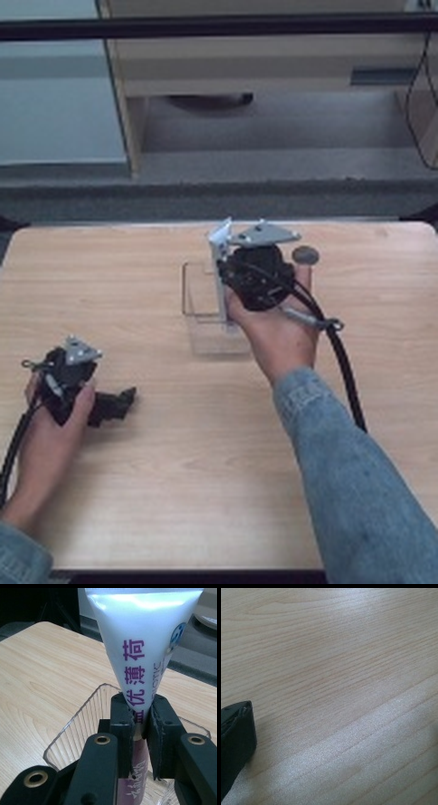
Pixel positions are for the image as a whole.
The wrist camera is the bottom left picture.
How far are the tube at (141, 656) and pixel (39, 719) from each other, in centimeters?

27 cm

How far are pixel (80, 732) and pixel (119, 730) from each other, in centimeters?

12 cm

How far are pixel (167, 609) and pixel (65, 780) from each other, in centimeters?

6 cm

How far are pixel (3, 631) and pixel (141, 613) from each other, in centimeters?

170 cm

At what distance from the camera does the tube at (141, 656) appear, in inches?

3 in

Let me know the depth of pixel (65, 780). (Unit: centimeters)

6 cm

